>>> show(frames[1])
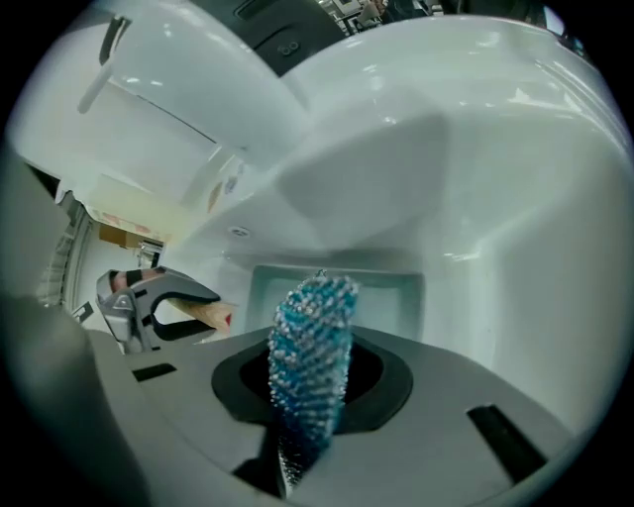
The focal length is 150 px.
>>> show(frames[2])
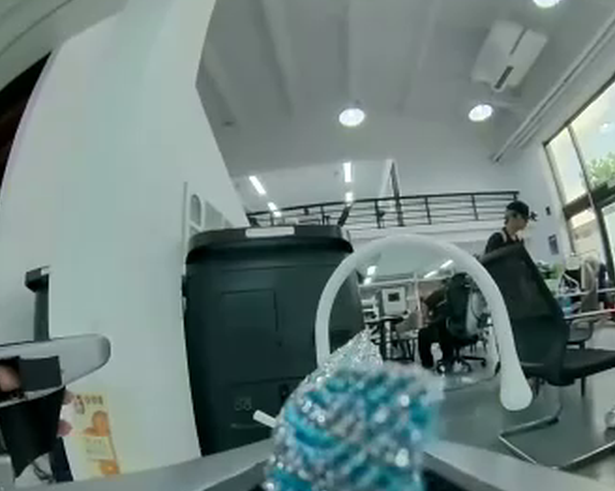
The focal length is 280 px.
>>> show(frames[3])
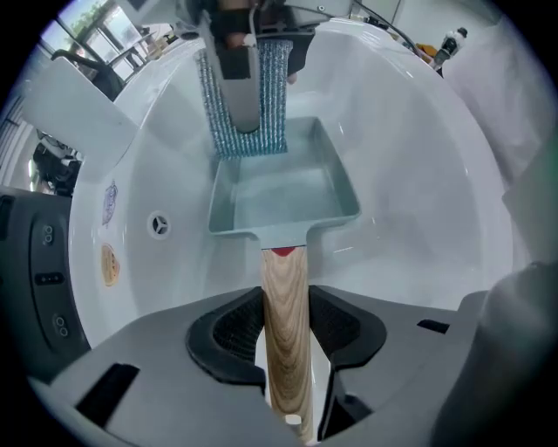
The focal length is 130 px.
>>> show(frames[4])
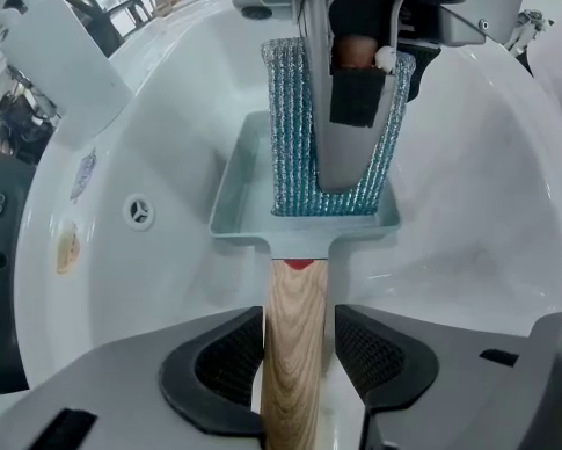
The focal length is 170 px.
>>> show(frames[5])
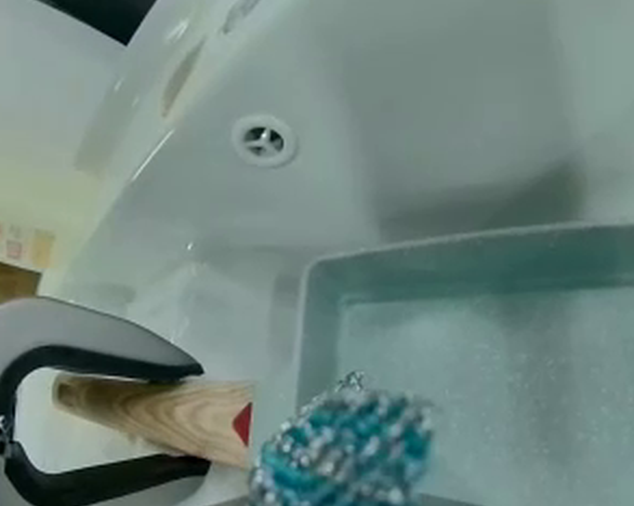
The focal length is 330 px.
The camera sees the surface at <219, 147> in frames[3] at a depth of 124mm.
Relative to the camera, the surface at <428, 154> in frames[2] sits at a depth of 5416mm.
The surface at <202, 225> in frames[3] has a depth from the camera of 149mm.
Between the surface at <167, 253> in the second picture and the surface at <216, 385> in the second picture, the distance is 367mm.
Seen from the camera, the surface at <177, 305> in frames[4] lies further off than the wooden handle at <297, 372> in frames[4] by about 58mm.
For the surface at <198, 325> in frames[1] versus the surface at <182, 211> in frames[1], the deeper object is the surface at <182, 211> in frames[1].
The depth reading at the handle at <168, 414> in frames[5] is 134mm.
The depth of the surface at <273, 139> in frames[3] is 128mm.
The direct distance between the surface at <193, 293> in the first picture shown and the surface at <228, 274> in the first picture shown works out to 77mm.
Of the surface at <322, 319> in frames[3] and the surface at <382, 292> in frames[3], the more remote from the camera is the surface at <382, 292> in frames[3].
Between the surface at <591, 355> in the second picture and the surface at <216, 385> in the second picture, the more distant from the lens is the surface at <591, 355> in the second picture.
